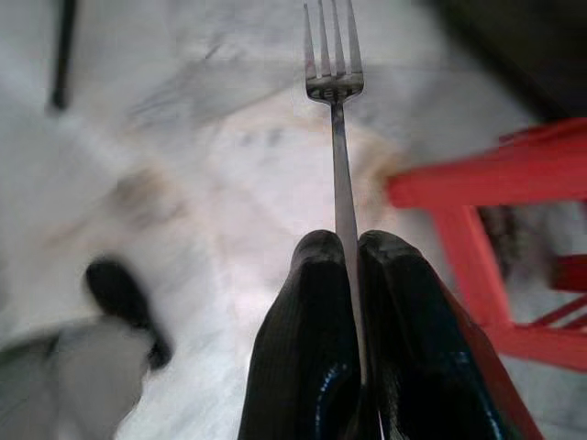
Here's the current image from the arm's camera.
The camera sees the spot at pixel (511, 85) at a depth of 900 millimetres.
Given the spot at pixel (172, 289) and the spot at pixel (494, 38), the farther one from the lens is the spot at pixel (494, 38).
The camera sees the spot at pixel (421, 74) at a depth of 847 millimetres.
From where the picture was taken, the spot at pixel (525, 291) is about 851 millimetres away.
